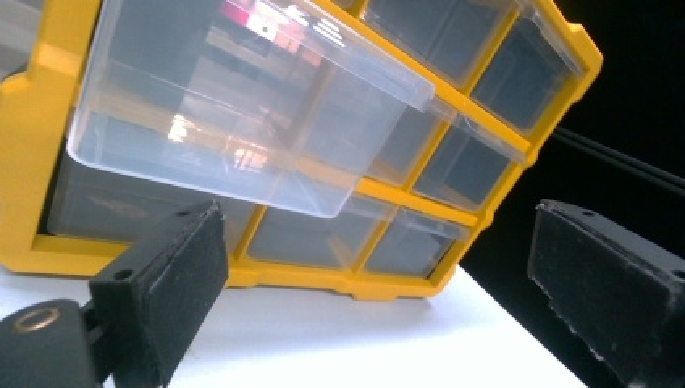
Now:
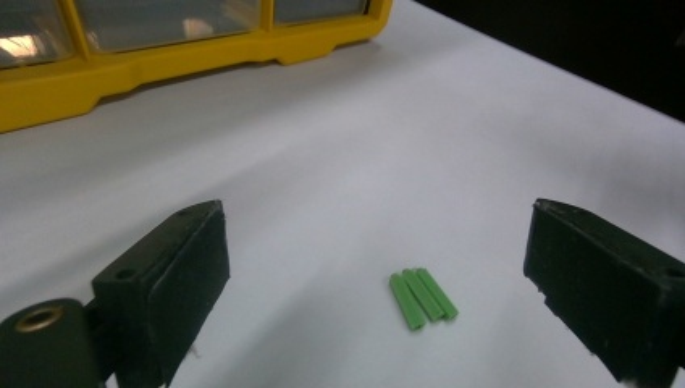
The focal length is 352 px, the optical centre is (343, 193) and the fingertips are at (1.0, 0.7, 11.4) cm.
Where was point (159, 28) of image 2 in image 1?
[289, 252]
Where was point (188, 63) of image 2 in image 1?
[294, 280]
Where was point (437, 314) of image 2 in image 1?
out of view
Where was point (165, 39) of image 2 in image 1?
[288, 259]
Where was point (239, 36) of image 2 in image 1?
[334, 271]
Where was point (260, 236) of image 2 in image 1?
out of view
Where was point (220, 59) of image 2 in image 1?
[315, 283]
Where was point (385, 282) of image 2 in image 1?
out of view
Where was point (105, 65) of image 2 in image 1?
[245, 266]
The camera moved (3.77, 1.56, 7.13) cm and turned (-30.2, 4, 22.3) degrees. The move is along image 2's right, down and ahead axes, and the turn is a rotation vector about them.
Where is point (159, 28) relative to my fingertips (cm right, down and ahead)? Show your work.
Match in image 1: (289, 252)
Lens distortion: small
With the camera's turn undone = (289, 252) rotated by (30.2, -4, -22.3) degrees = (251, 88)
Disparity in x = 251 - 159 = 92 px
Pixels from centre = 251 - 343 = -92 px
Depth = (focal length · move right - pixels from centre · move ahead) / disparity = (352 · 3.77 - (-92) · 7.13) / 92 = (1327.04 - (-655.96)) / 92 = 1983 / 92 = 21.6 cm
Right of the camera ≈ -11.4 cm
Down from the camera ≈ -10.3 cm
From the fingertips = (right, down, depth) - fingertips = (-11.4, -10.3, 21.6) - (1.0, 0.7, 11.4) = (-12.4, -11.0, 10.2) cm
Between the fingers? no
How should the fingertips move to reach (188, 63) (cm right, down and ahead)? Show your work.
Match in image 1: (294, 280)
Lens distortion: small
With the camera's turn undone = (294, 280) rotated by (30.2, -4, -22.3) degrees = (269, 112)
Disparity in x = 269 - 188 = 81 px
Pixels from centre = 269 - 343 = -74 px
Depth = (focal length · move right - pixels from centre · move ahead) / disparity = (352 · 3.77 - (-74) · 7.13) / 81 = (1327.04 - (-527.62)) / 81 = 1854.66 / 81 = 22.9 cm
Right of the camera = (x - centre x) · depth / focal length = (188 - 343) · 22.9 / 352 = -10.1 cm
Down from the camera = (y - centre y) · depth / focal length = (63 - 193) · 22.9 / 352 = -8.5 cm
From the fingertips = (right, down, depth) - fingertips = (-10.1, -8.5, 22.9) - (1.0, 0.7, 11.4) = (-11.1, -9.2, 11.5) cm
Between the fingers? no
